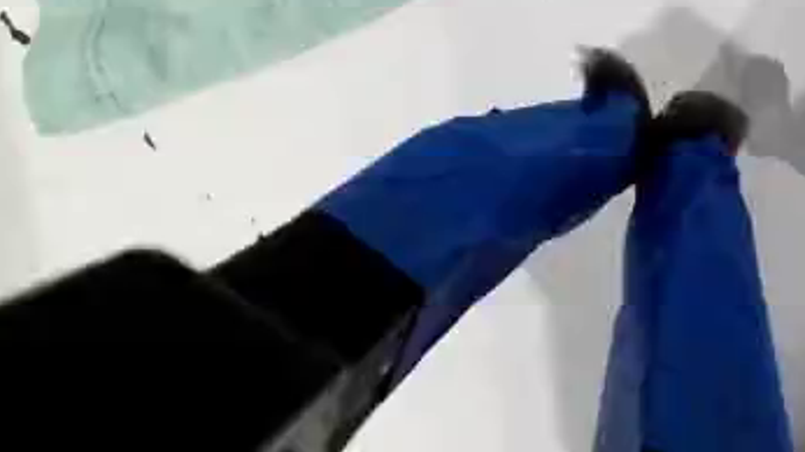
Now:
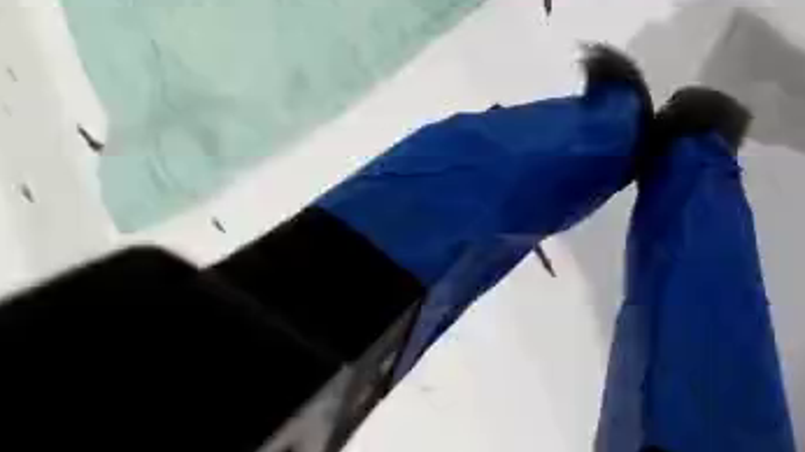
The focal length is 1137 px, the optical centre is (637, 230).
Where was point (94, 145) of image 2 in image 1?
[18, 36]
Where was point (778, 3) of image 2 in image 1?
[782, 24]
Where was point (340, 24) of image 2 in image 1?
out of view
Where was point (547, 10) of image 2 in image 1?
out of view
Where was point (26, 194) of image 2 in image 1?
out of view
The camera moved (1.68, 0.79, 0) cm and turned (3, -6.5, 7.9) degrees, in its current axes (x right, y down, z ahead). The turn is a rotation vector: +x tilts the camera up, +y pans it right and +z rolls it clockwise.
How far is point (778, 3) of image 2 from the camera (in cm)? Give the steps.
Match in image 1: (782, 24)
Lens distortion: small
Corrected for the turn = (782, 24) rotated by (-3, 6.5, -7.9) degrees = (887, 54)
Disparity in x = 887 - 778 = 109 px
Pixels from centre = 887 - 637 = 250 px
Depth = (focal length * move right - pixels from centre * move ahead) / disparity = (1137 * 1.68 - 250 * 0) / 109 = (1910.16 - 0) / 109 = 1910.16 / 109 = 17.5 cm
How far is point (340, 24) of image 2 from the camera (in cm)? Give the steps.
Match in image 1: out of view, so can't triangulate
Depth by eye: about 21.7 cm
